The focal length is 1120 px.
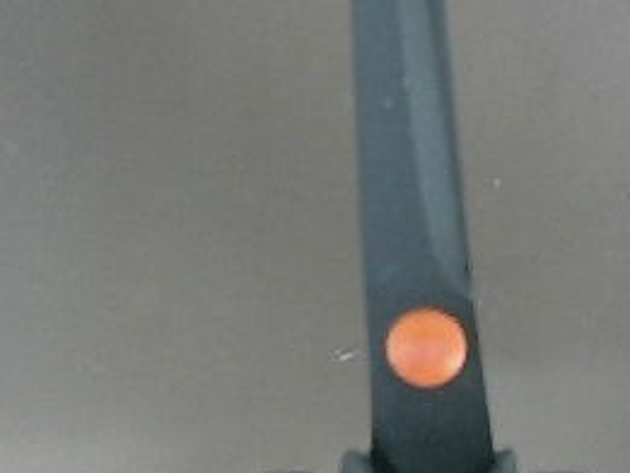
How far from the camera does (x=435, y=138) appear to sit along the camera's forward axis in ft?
0.463

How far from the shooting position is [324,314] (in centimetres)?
22.6

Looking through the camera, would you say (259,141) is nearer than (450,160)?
No

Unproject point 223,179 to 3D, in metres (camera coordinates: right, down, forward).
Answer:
(-0.018, -0.011, 0.222)

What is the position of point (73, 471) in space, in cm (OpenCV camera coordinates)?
(-5.0, 4.9, 23.2)

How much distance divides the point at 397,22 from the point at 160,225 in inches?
3.77

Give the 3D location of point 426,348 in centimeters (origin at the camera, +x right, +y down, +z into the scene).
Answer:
(1.4, 1.4, 14.1)

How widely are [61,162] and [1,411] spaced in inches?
2.12

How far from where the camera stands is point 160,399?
0.230 metres

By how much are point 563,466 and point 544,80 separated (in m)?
0.078

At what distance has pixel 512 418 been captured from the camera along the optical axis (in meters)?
0.225

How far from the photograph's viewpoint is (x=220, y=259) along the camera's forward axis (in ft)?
0.737

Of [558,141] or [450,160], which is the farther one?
[558,141]

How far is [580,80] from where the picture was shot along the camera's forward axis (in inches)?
8.48

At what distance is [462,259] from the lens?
14.2 cm

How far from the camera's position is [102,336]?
229 mm

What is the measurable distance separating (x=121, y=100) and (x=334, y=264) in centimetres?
5.3

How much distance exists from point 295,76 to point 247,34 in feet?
0.040

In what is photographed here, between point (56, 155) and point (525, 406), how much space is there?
0.106 metres

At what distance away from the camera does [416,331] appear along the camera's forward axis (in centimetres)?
14.1

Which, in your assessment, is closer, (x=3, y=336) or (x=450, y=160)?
(x=450, y=160)
